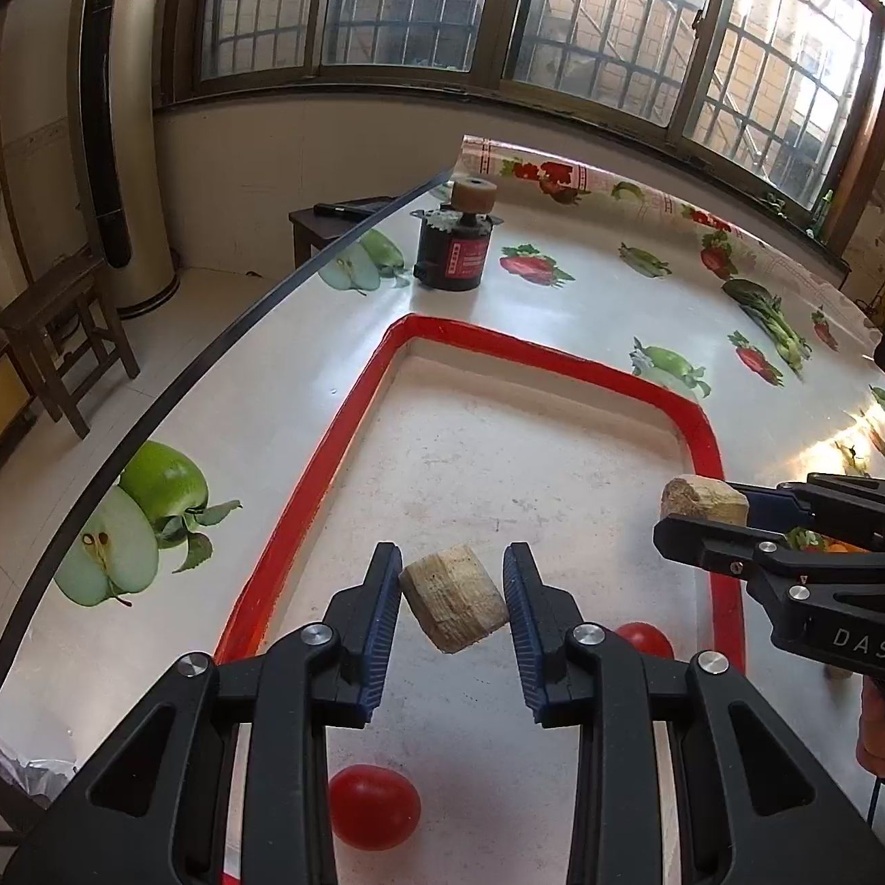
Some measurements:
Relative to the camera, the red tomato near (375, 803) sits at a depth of 9 cm.
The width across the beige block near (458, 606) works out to 2 cm.
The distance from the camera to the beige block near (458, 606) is 10 cm.
